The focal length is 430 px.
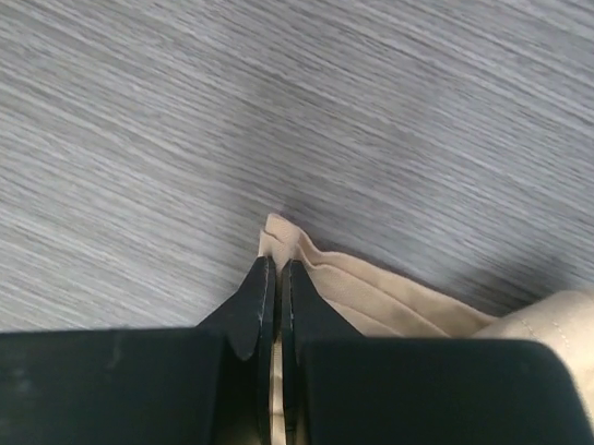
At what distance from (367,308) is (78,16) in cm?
14.2

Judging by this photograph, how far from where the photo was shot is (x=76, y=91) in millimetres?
145

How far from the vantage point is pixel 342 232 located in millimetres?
155

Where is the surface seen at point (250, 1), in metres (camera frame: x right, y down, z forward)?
(-0.015, -0.072, 0.138)

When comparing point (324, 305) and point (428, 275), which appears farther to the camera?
point (428, 275)

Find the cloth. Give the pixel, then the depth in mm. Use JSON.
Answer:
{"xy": [373, 299], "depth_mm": 156}

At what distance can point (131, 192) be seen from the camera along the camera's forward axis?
6.03 inches

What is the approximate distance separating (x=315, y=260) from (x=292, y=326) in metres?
0.068

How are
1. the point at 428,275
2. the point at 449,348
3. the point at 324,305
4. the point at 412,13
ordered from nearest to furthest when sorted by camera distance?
the point at 449,348, the point at 324,305, the point at 412,13, the point at 428,275

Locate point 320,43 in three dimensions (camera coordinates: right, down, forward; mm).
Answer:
(8, -59, 140)

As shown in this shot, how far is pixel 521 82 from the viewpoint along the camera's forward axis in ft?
0.465

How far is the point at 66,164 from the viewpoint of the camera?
151 millimetres

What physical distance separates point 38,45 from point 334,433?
16.3cm

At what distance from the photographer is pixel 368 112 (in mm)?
145

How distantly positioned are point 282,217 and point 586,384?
12.0 centimetres

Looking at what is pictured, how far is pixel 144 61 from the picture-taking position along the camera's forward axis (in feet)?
0.468

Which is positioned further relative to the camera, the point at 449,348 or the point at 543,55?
the point at 543,55

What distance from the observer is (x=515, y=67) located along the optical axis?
14.1cm
